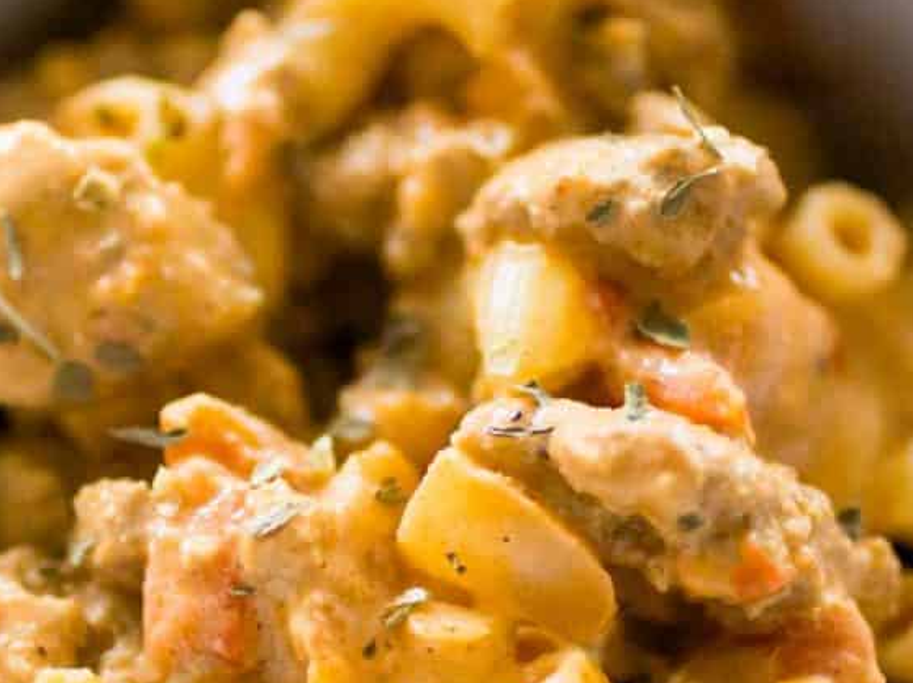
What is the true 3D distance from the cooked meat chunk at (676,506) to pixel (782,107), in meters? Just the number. 0.082
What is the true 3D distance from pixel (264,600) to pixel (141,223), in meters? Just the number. 0.039
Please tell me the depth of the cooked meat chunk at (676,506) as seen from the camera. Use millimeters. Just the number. 271
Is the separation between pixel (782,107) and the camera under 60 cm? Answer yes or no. yes
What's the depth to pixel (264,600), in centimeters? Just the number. 27.9
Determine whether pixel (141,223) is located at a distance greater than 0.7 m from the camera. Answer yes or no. no
